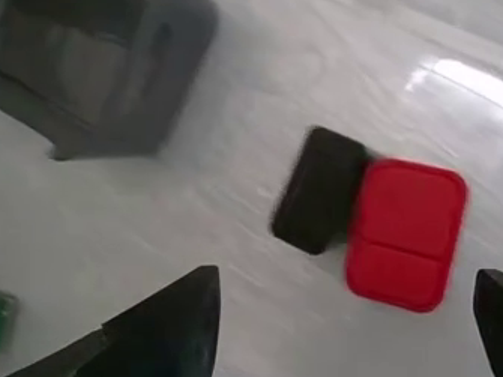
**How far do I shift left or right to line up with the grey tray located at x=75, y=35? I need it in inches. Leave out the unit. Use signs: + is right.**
-7.3

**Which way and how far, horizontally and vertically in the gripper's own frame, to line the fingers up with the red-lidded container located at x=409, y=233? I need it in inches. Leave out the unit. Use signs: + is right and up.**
(1.4, -1.4)

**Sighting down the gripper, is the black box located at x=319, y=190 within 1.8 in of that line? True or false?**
true

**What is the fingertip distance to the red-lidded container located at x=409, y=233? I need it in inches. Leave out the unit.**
4.6

